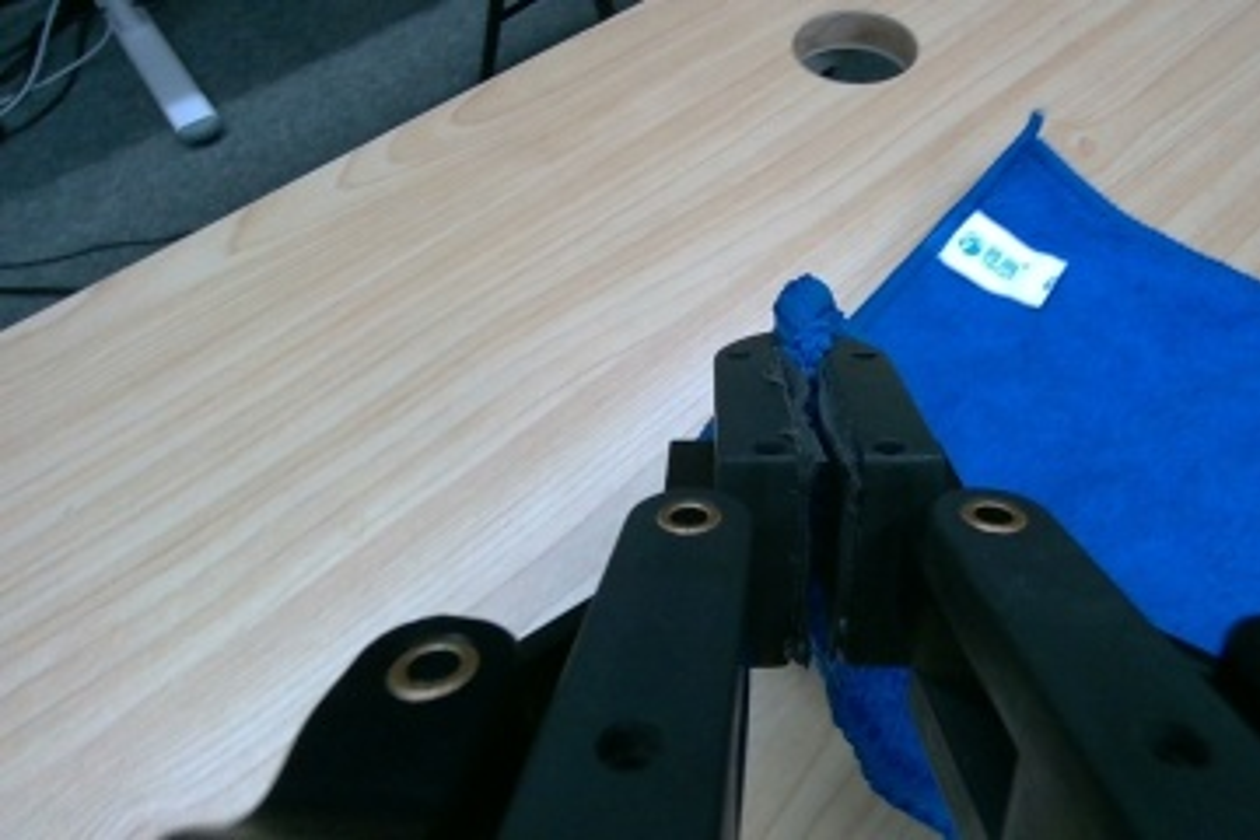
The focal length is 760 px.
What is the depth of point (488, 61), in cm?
118.5
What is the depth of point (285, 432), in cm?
21.0
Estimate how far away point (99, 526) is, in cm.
19.5
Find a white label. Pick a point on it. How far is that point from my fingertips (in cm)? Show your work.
Where the fingertips would meet: at (811, 463), depth ~ 11.2 cm
White label: at (1002, 260), depth ~ 23.0 cm
Forward = object depth - fingertip depth = 23.0 - 11.2 = 11.8 cm
Right of the fingertips ~ 7.0 cm
Down from the fingertips ~ -5.5 cm
Total distance = sqrt(forward**2 + right**2 + down**2) = sqrt(11.8**2 + 7.0**2 + (-5.5)**2) = 14.8 cm
